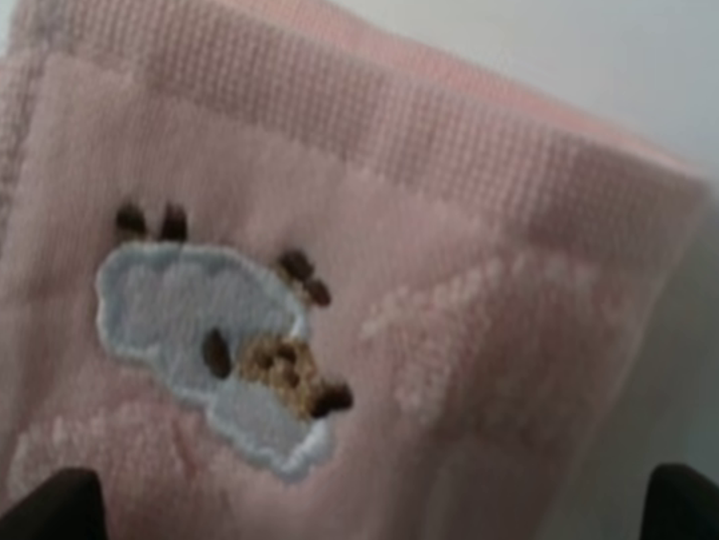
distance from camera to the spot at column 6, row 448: 12.6 cm
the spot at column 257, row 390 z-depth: 12.4 cm
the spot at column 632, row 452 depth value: 13.8 cm
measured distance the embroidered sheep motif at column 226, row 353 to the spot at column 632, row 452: 7.0 cm
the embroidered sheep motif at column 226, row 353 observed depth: 12.3 cm
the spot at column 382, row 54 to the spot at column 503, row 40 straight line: 2.0 cm
